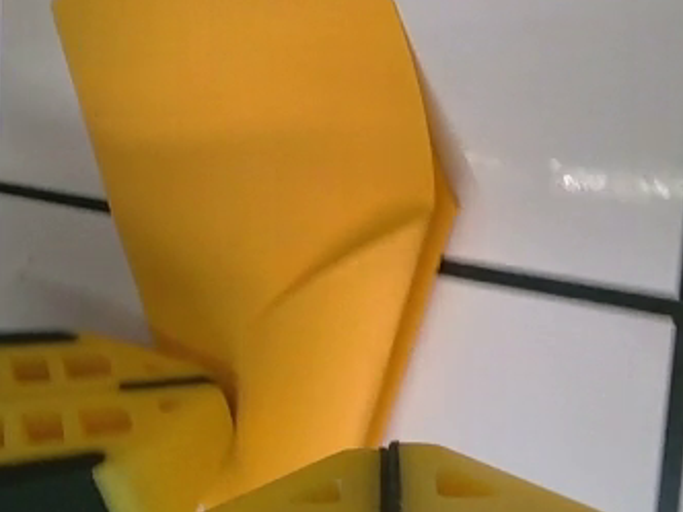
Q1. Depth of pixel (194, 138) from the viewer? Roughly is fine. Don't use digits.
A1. one hundred ninety-two millimetres

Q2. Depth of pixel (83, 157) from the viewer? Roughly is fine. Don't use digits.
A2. two hundred eighteen millimetres

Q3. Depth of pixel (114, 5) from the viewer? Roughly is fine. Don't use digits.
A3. two hundred four millimetres

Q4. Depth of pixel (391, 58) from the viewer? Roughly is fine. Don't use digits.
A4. one hundred fifty-eight millimetres

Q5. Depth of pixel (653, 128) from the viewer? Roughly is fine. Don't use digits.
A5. one hundred thirty millimetres

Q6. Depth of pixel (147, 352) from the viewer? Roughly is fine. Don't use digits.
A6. one hundred ninety-nine millimetres

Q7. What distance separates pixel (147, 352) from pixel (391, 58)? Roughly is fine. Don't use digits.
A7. ninety-three millimetres

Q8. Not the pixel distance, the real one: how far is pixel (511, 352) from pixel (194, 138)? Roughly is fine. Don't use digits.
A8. ninety millimetres

